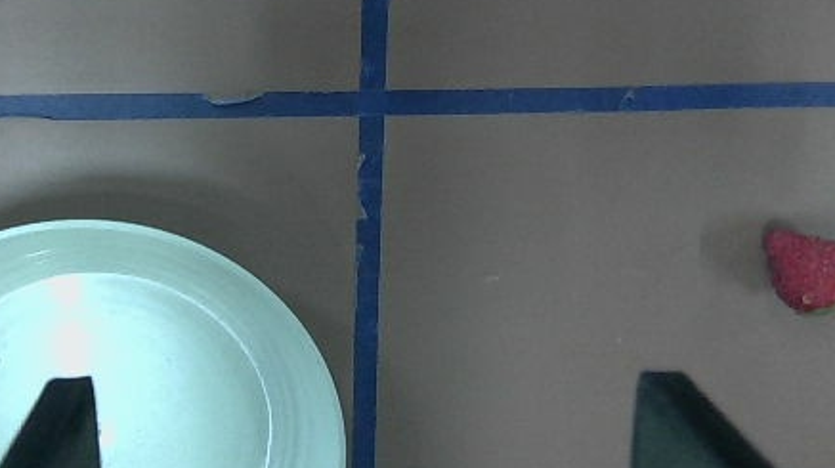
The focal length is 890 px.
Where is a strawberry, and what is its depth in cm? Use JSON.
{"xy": [813, 272], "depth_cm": 34.5}
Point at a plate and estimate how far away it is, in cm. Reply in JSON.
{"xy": [218, 405], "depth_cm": 36.2}
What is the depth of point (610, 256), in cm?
36.3
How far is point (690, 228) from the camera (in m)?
0.362
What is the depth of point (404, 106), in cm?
34.1
